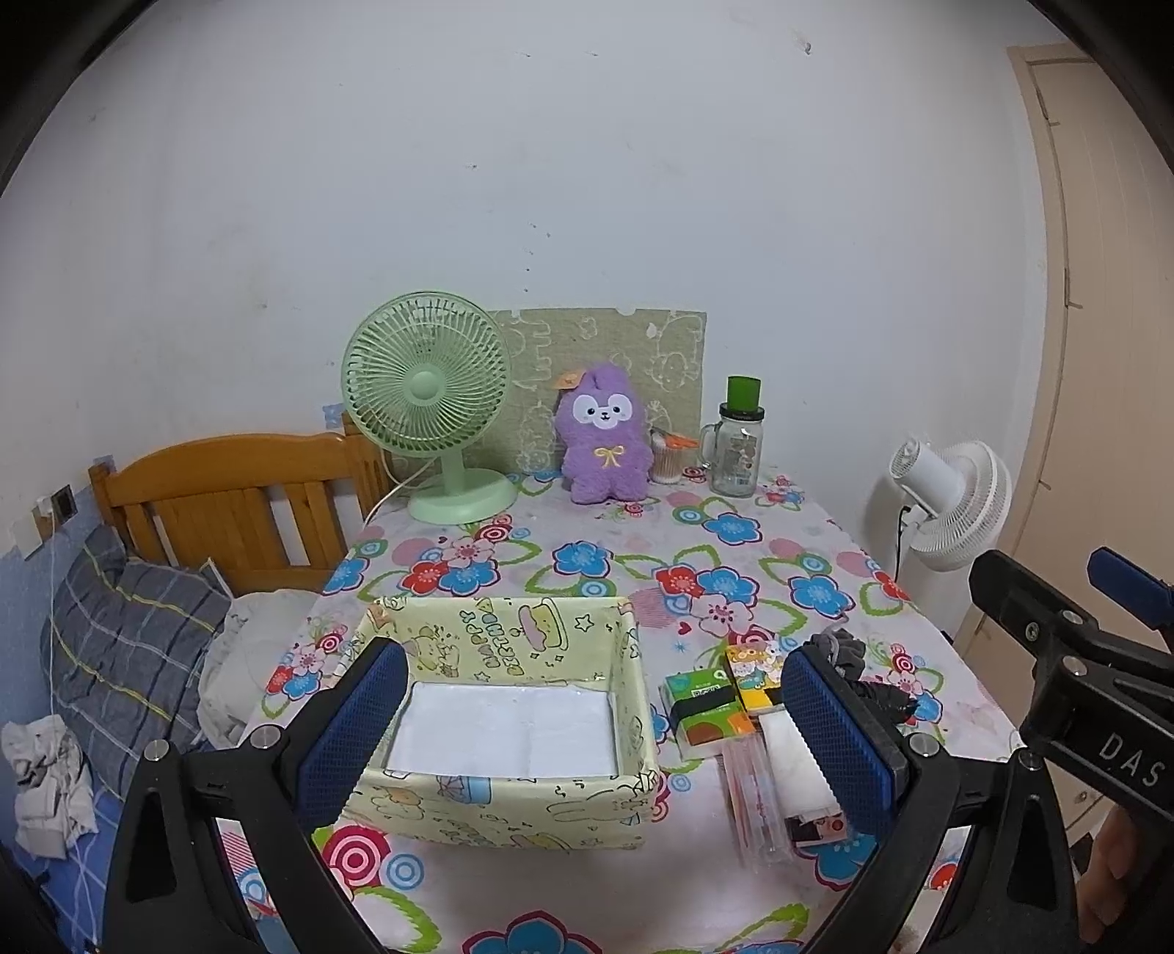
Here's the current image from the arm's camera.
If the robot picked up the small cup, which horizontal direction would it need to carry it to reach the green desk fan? left
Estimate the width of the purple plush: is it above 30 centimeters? no
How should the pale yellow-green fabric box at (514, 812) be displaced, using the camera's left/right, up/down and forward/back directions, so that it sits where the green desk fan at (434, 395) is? 15.0 centimeters to the left; 29.8 centimeters up; 31.5 centimeters forward
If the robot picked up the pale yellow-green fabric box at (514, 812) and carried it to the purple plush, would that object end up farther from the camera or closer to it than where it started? farther
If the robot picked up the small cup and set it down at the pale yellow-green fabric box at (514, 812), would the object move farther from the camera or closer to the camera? closer
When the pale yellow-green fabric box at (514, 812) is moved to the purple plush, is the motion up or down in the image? up
